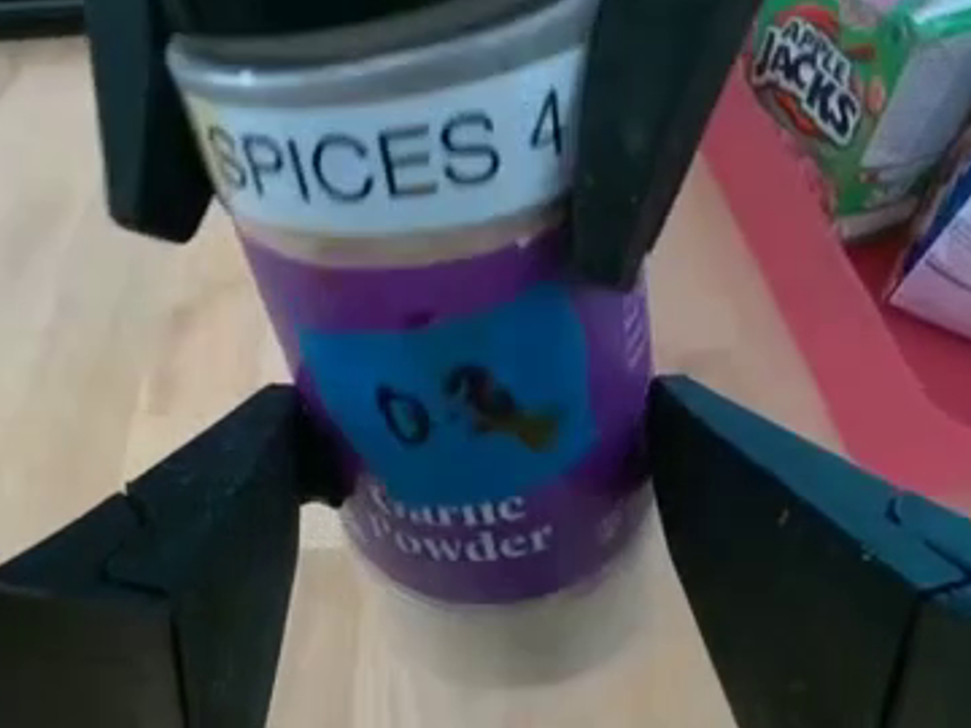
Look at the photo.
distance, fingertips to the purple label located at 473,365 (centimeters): 2.7
